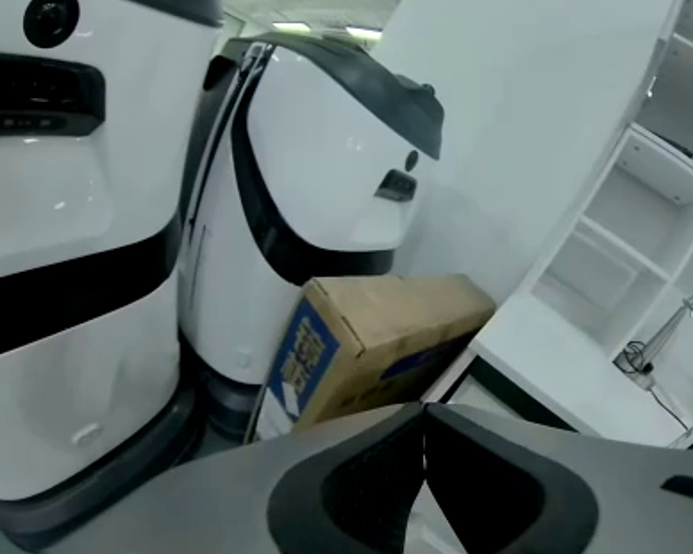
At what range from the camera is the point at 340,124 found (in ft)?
1.507

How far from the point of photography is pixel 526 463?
2.05 inches

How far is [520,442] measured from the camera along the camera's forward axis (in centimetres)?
6.3

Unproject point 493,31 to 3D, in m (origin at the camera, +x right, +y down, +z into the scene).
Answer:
(0.489, -0.940, 0.692)

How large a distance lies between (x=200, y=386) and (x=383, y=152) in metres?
0.764

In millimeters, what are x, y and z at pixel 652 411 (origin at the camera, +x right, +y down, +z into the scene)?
(603, 298, 294)

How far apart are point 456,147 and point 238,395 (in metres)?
1.048

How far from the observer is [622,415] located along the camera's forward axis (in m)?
0.252

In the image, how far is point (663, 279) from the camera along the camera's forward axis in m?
0.329

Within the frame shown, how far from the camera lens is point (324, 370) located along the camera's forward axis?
1.324 feet

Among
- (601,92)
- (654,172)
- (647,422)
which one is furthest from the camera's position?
(601,92)

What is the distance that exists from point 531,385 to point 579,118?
0.853 meters

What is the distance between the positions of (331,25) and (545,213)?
4394mm

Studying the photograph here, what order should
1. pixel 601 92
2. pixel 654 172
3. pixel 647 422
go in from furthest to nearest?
pixel 601 92 → pixel 654 172 → pixel 647 422

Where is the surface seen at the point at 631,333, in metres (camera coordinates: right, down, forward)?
(0.619, 0.136, 0.383)

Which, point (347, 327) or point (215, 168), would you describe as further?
point (215, 168)

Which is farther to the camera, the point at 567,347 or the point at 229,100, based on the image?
the point at 229,100

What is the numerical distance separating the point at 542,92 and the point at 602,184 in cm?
38.2

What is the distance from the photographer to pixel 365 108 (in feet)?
1.465

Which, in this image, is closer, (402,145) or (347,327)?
(347,327)

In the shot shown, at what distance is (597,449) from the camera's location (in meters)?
0.048

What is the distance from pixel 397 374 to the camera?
1.609 feet

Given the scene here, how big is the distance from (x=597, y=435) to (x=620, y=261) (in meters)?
0.643
